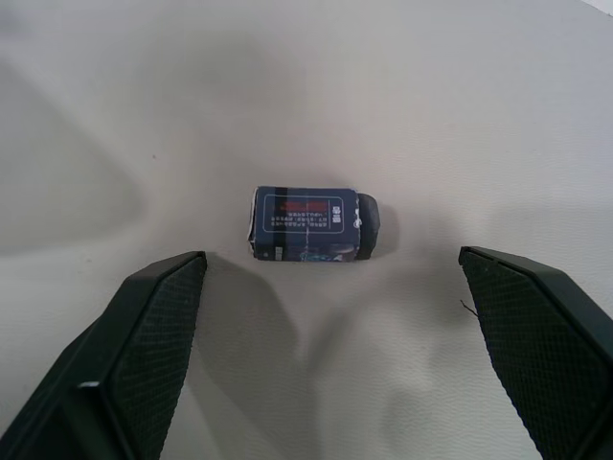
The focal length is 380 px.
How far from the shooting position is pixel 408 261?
4.53 inches

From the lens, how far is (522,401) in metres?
0.074

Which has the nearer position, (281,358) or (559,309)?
(559,309)

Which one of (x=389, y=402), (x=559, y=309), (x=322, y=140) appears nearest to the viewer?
(x=559, y=309)

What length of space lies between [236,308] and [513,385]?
70 mm

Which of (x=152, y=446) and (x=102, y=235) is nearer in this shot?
(x=152, y=446)

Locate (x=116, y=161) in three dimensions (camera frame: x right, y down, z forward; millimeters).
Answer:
(-58, -21, 118)

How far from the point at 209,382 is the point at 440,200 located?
8.9 cm

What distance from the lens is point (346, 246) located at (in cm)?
10.0

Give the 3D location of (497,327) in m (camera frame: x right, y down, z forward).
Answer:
(0.044, 0.022, 0.084)

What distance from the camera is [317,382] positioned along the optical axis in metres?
0.101

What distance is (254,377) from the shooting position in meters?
0.101

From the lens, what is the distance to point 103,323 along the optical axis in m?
0.063

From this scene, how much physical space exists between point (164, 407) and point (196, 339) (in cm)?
3.0

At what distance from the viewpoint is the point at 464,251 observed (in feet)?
0.315

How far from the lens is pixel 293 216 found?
0.329 feet

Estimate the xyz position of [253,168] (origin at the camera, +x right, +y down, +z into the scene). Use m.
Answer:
(-0.016, -0.020, 0.122)

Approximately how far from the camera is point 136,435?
6.1 centimetres

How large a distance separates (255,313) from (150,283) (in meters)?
0.041

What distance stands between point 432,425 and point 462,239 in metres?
0.055

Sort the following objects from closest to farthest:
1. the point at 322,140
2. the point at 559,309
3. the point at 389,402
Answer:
the point at 559,309, the point at 389,402, the point at 322,140

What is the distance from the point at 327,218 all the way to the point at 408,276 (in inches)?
1.29
